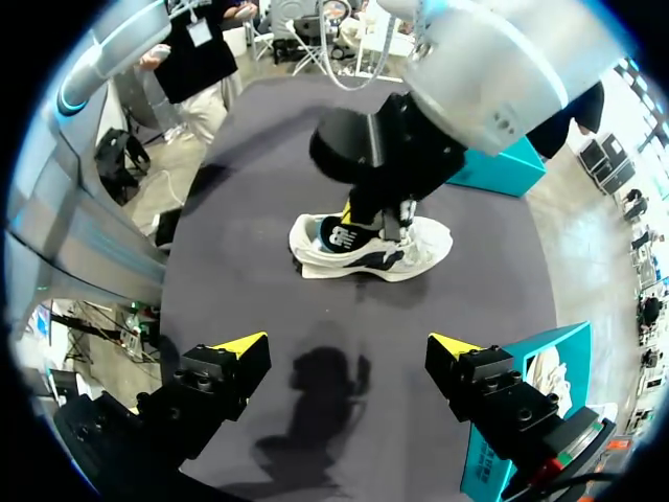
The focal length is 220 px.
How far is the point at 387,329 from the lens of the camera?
366 millimetres

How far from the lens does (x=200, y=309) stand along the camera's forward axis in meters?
0.346

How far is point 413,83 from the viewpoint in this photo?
0.097 m

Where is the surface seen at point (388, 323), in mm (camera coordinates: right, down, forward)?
(69, 117, 370)

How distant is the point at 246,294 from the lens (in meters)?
0.366

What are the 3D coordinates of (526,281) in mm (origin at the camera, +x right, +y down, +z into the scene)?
(447, 63, 421)

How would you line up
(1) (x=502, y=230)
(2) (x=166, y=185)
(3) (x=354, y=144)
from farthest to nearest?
(2) (x=166, y=185) → (1) (x=502, y=230) → (3) (x=354, y=144)

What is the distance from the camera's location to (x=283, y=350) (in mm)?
339

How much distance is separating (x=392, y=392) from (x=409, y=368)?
53 millimetres

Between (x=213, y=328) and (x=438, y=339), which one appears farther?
(x=213, y=328)

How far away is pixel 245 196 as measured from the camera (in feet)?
1.431

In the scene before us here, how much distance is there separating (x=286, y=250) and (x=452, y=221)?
0.360 metres

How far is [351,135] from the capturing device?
0.505 feet

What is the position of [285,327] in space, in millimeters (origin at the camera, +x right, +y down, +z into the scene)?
(-108, 121, 354)

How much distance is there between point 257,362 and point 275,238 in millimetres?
346

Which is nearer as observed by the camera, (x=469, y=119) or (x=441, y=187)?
(x=469, y=119)

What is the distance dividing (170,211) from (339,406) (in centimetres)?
114.5

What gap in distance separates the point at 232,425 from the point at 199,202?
1.592ft

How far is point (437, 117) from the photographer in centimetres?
10.3

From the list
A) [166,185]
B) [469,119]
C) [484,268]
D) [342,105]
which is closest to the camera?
[469,119]

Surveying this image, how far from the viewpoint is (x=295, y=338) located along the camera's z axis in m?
0.349

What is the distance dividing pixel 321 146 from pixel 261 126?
538 mm

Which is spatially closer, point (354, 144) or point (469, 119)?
point (469, 119)
